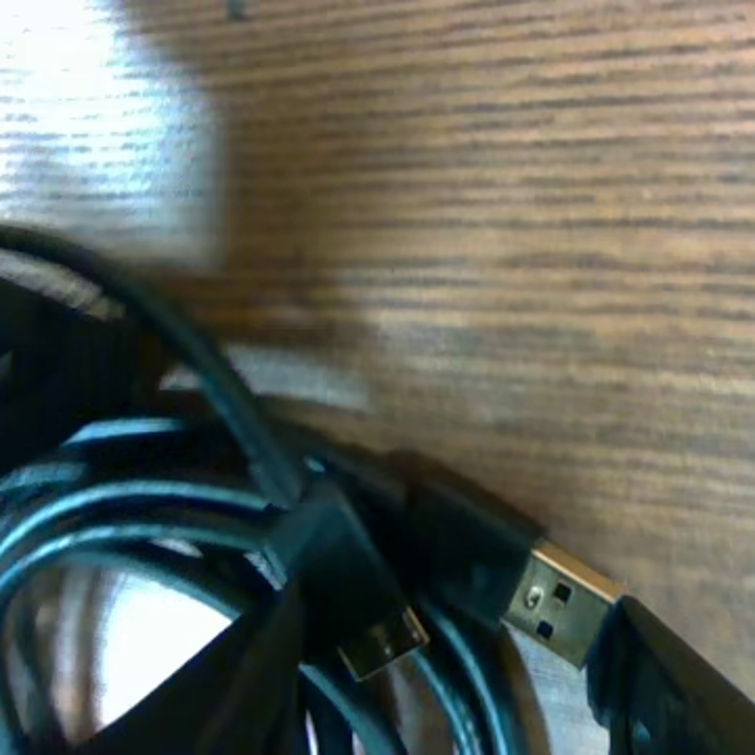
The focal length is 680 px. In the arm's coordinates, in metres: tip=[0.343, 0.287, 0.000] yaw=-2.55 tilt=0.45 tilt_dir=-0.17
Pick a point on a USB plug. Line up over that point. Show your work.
USB plug: pixel (550, 598)
Where the gripper would land: (465, 608)
Error right in the picture ≈ 0.012 m
Error up in the picture ≈ 0.004 m
Picture right, in the arm's axes = (cos(yaw), sin(yaw)) = (cos(-2.55), sin(-2.55)) = (-0.830, -0.558)
Picture up, in the arm's axes = (-sin(yaw), cos(yaw)) = (0.558, -0.830)
Move = error right × picture right + error up × picture up = 0.012 × (-0.830, -0.558) + 0.004 × (0.558, -0.830) = (-0.008, -0.010) m
Target = tip + move = (0.343, 0.287) + (-0.008, -0.010) = (0.335, 0.277) m
Length of the move = √((-0.008)² + (-0.010)²) = 0.013 m
Lined up before the move (within 0.02 m)? 0.013 < 0.02, so yes
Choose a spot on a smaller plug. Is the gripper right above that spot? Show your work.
Smaller plug: pixel (384, 642)
Where the gripper would land: (465, 608)
Error right in the picture ≈ -0.009 m
Error up in the picture ≈ -0.003 m
Picture right, in the arm's axes = (cos(yaw), sin(yaw)) = (cos(-2.55), sin(-2.55)) = (-0.830, -0.558)
Picture up, in the arm's axes = (-sin(yaw), cos(yaw)) = (0.558, -0.830)
Move = error right × picture right + error up × picture up = -0.009 × (-0.830, -0.558) + (-0.003) × (0.558, -0.830) = (0.006, 0.008) m
Target = tip + move = (0.343, 0.287) + (0.006, 0.008) = (0.349, 0.295) m
Length of the move = √(0.006² + 0.008²) = 0.010 m
Lined up (within 0.02 m)? 0.010 < 0.02, so yes
